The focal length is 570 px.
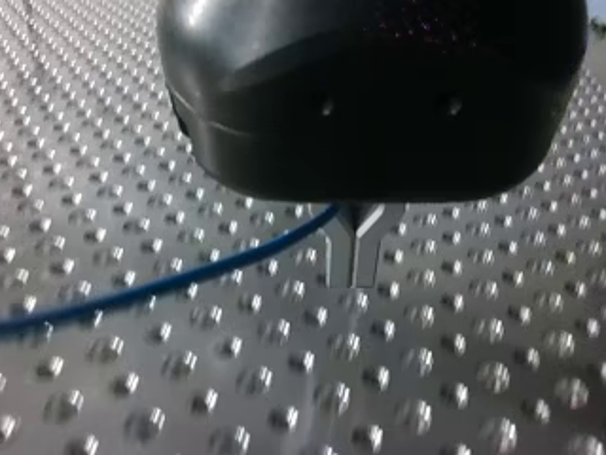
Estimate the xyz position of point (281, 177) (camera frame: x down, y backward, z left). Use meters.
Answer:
(-0.008, -0.088, 0.003)

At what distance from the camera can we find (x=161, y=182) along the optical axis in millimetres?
233

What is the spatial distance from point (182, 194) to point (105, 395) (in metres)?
0.104

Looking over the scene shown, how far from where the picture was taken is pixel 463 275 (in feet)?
0.628

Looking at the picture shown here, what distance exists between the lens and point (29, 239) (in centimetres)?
19.1

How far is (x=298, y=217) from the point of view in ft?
0.712

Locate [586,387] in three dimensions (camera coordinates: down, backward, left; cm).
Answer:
(4.2, -15.0, -7.4)

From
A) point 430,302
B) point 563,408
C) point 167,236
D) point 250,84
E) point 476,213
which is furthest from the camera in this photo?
point 476,213

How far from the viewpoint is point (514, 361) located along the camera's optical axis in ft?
0.514

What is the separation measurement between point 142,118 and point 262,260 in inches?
5.54

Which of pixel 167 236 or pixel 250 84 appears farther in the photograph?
pixel 167 236

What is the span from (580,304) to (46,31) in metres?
0.394

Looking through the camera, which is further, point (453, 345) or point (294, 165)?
point (453, 345)

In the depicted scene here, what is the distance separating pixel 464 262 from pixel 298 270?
0.059 metres

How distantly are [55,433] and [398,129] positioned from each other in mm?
100

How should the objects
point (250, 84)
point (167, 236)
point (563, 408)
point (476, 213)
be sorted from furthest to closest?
point (476, 213), point (167, 236), point (563, 408), point (250, 84)

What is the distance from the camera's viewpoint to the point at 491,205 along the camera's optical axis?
23.7 centimetres

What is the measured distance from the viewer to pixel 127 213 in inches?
8.29

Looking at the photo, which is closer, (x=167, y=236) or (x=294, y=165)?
(x=294, y=165)

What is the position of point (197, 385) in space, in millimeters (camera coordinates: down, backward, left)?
(39, -141, 26)

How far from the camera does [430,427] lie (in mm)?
135

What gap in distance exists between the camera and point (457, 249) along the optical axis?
8.09 inches

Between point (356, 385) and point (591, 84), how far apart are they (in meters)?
0.354
